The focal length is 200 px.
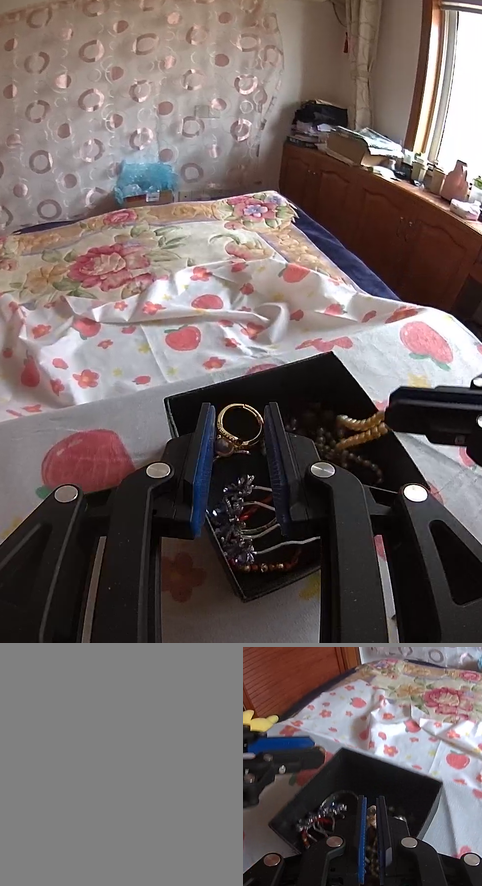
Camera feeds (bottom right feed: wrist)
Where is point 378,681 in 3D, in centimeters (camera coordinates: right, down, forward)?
(8.8, -47.5, 105.8)

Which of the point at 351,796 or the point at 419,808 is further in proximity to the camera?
the point at 351,796

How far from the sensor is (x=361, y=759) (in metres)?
0.227

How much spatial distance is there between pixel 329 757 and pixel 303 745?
0.147m

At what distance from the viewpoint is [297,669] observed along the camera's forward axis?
961mm

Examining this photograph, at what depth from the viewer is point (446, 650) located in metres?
1.566

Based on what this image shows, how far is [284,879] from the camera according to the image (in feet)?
0.215

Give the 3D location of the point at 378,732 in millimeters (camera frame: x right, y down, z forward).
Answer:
(56, -122, 708)

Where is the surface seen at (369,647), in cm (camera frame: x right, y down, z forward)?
(7.0, -133.6, 198.2)

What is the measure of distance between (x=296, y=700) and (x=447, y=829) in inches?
41.14

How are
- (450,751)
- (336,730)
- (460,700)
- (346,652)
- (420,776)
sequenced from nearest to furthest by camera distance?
(420,776) → (450,751) → (336,730) → (460,700) → (346,652)

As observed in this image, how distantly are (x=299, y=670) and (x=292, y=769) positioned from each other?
40.43 inches

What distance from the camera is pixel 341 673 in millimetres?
1246

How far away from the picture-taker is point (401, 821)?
3.87 inches

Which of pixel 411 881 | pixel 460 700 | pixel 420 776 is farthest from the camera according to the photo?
pixel 460 700

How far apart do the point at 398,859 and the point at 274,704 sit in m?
1.023

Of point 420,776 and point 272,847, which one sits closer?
point 420,776

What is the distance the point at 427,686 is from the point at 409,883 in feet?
3.658

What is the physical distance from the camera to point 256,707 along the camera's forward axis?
2.739ft

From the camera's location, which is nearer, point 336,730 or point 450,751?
point 450,751

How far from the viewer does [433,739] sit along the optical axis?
687 mm

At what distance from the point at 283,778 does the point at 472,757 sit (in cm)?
56.9

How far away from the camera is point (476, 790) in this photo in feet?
0.746
